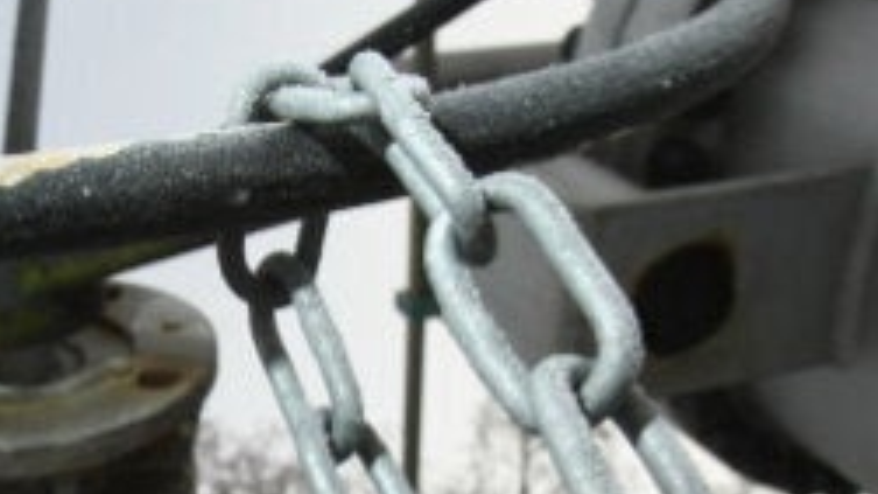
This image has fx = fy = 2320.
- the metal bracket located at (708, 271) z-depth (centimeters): 103.6
